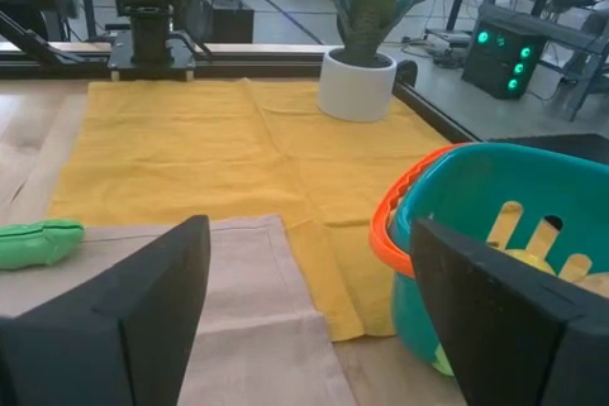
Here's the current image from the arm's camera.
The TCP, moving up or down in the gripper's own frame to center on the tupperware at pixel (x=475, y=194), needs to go 6.5 cm down.
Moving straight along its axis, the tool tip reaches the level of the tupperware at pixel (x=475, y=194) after 18.7 cm.
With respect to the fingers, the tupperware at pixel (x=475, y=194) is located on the right.
